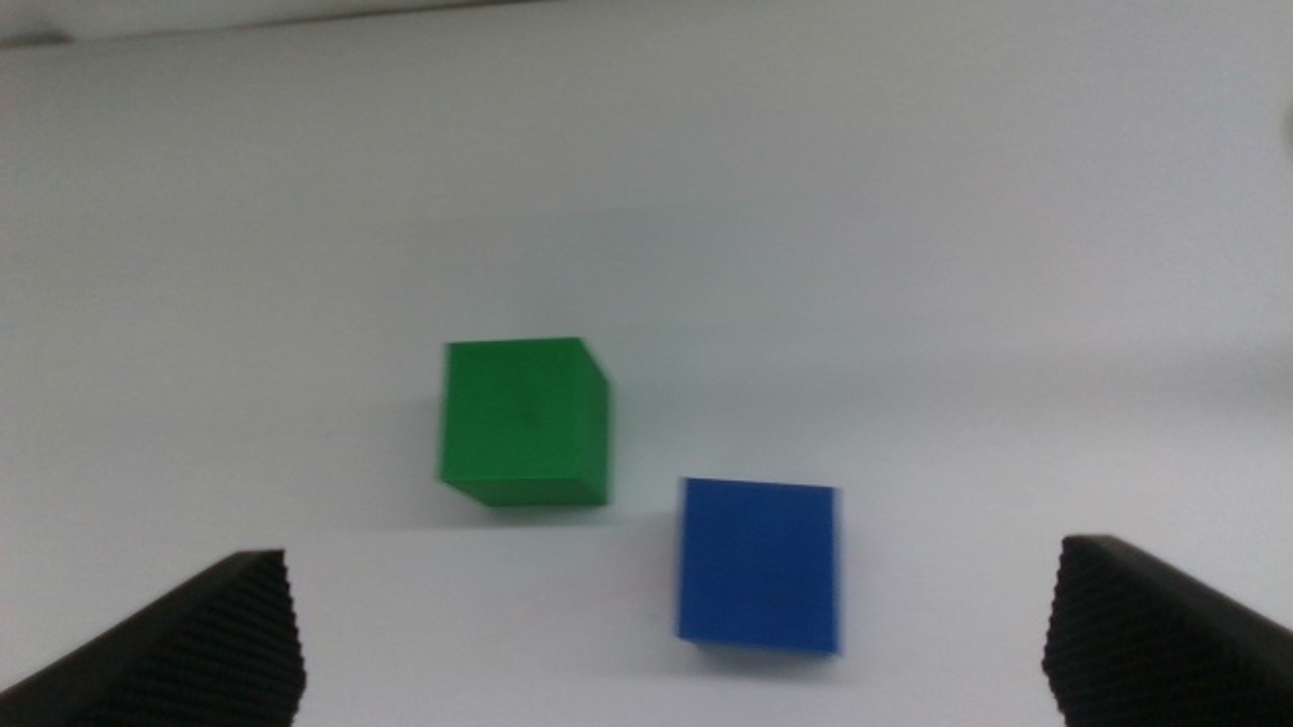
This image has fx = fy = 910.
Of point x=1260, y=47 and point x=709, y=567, point x=709, y=567 is higher.
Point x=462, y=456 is 0.050 m above the table.
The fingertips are 0.223 m off the table.
